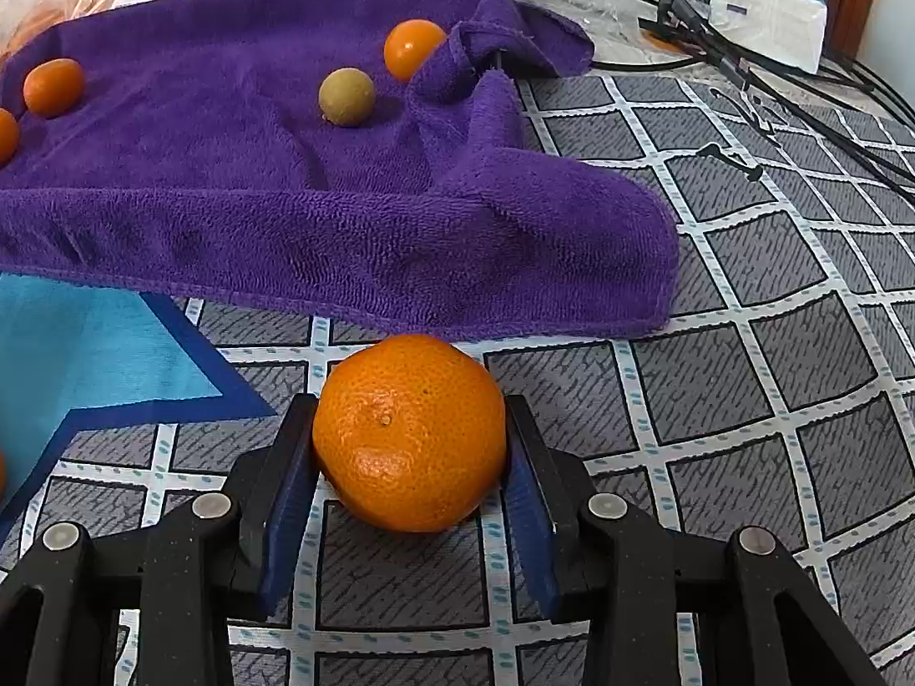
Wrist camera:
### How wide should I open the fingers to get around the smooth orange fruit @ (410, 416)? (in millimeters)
38 millimeters

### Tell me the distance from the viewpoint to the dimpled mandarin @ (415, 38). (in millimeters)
211 millimeters

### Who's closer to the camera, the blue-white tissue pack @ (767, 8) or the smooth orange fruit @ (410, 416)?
The smooth orange fruit

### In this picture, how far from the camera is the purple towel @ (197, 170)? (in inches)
7.6 inches

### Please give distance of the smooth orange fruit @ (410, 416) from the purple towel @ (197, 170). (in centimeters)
15.0 centimeters

